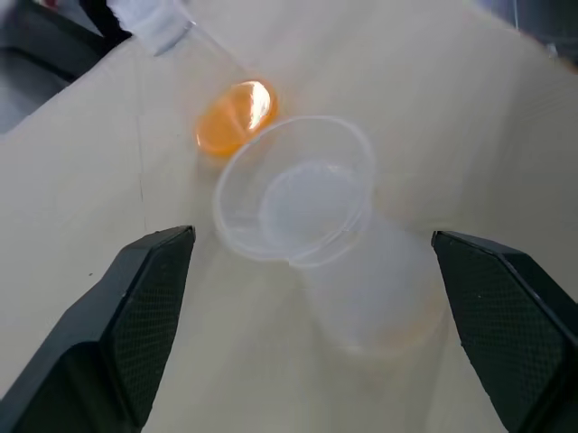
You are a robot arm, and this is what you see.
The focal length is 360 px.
### Estimate the distance from the camera to the surface at 516,267. Tell me briefly.
Roughly 7.0 cm from the viewpoint.

### What's the distance from my viewpoint to the surface at 186,262? Answer in a sentence.
It's about 9.4 cm away.

### Please tell me the depth of the surface at 540,327 as seen from the camera. Tell me briefly.
6.1 cm.

### Give me the range from the camera to the surface at 514,326. Tell me briefly.
6.7 cm.

### How far from the camera would you say the surface at 133,398 is? Answer in a sentence.
It's 6.3 cm away.

